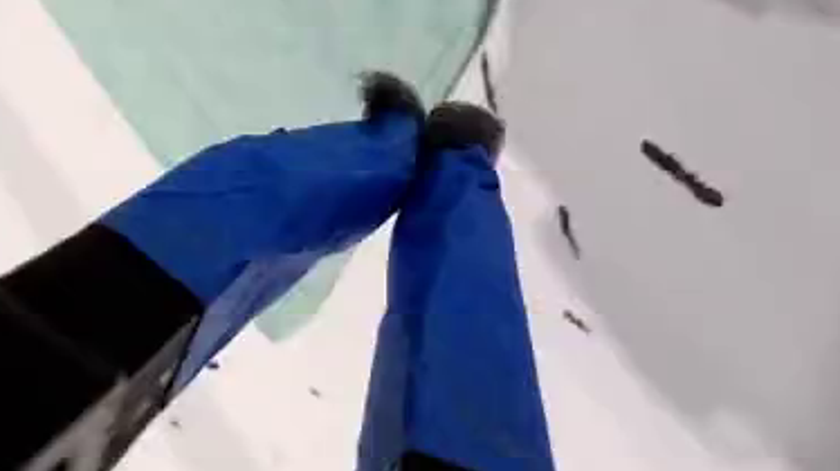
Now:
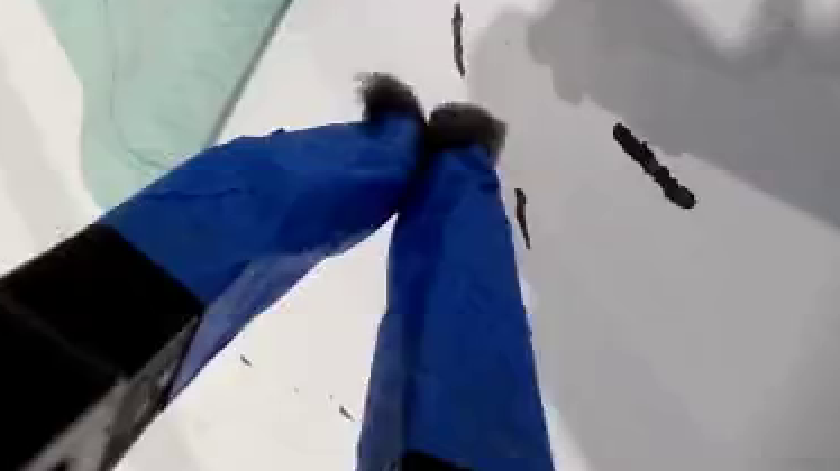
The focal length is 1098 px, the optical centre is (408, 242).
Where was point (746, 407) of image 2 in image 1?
[799, 349]
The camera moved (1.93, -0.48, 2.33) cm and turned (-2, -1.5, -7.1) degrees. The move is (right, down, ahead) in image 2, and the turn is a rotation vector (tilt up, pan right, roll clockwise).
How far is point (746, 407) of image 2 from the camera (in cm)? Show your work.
Same point in image 1: (799, 349)
Lens distortion: small
With the camera's turn undone = (799, 349) rotated by (2, 1.5, 7.1) degrees = (816, 361)
Disparity in x = 816 - 746 = 70 px
Pixels from centre = 816 - 408 = 408 px
Depth = (focal length · move right - pixels from centre · move ahead) / disparity = (1098 · 1.93 - 408 · 2.33) / 70 = (2119.14 - 950.64) / 70 = 1168.5 / 70 = 16.7 cm
